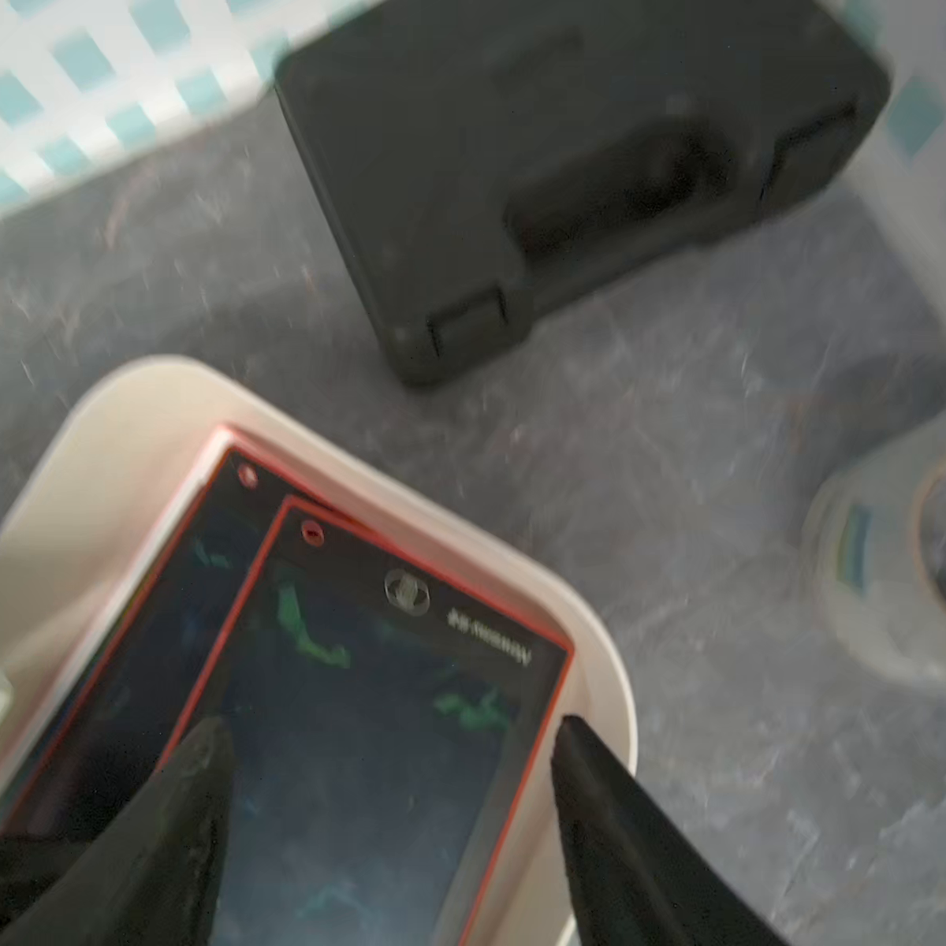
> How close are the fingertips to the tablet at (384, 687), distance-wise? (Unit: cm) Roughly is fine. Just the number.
15
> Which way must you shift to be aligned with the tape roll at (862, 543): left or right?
right
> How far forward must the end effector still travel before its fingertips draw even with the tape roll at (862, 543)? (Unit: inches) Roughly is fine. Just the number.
4
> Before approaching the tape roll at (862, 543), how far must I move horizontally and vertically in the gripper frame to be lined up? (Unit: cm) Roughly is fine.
17 right and 3 down
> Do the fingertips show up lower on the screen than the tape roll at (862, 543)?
yes
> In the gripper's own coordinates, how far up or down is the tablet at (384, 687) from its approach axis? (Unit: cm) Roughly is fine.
11 down
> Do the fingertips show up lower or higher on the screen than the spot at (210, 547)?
lower
